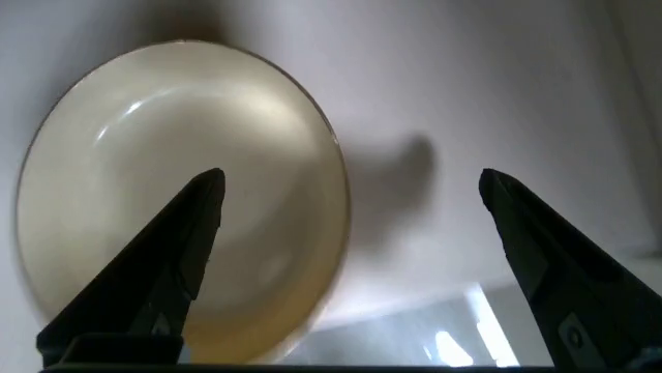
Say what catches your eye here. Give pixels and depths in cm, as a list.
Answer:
- small cream shallow bowl (155,155): 17.6 cm

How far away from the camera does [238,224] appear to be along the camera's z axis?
0.584 ft

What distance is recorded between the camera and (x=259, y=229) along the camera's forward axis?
17.7 centimetres

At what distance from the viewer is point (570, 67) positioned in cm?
16.7

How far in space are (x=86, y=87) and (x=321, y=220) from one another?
12.8 cm

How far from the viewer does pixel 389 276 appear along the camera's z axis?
0.172 meters

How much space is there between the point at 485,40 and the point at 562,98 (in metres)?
0.047

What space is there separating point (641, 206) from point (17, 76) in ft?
1.071

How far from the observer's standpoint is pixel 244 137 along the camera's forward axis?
175 millimetres

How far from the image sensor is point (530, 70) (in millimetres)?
168

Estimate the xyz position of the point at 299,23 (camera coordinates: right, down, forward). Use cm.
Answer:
(-1.6, -8.4, 17.5)

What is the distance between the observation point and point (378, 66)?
0.173m

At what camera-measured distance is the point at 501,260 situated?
0.170 m

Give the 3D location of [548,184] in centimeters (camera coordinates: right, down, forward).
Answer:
(10.9, 0.0, 16.8)

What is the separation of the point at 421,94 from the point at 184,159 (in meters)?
0.126
